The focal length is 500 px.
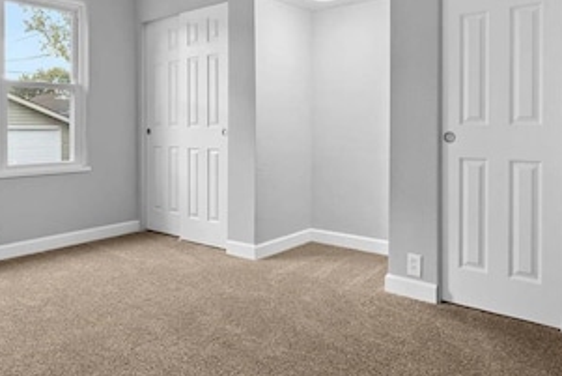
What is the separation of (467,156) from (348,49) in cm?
186

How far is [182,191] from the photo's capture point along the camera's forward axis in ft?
15.4

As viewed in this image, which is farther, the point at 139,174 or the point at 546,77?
the point at 139,174

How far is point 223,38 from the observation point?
13.6 ft

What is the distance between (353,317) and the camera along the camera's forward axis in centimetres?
292

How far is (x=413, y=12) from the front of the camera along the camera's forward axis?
2974 mm

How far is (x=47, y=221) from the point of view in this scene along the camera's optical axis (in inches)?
171

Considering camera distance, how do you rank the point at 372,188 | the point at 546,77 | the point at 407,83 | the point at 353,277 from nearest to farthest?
1. the point at 546,77
2. the point at 407,83
3. the point at 353,277
4. the point at 372,188

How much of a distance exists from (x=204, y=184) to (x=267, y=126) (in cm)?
82

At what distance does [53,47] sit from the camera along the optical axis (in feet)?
14.1

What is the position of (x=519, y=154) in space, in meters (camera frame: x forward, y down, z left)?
(2.71, -0.20, -1.27)

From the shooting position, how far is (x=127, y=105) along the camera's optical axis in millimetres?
4869

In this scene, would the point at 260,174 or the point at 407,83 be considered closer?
the point at 407,83

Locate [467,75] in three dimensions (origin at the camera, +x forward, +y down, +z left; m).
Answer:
(2.84, -0.65, -1.07)

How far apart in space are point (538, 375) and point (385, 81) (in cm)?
258

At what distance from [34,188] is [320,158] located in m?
2.49

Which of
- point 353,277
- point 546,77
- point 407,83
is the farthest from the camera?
point 353,277

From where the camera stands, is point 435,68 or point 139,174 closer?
point 435,68

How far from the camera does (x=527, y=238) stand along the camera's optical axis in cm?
275

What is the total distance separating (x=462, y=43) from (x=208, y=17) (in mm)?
2287

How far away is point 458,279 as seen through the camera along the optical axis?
3.03 meters

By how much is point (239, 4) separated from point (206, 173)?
4.85 feet

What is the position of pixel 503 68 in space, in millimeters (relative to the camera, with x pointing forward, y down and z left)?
(2714, -667, -1216)
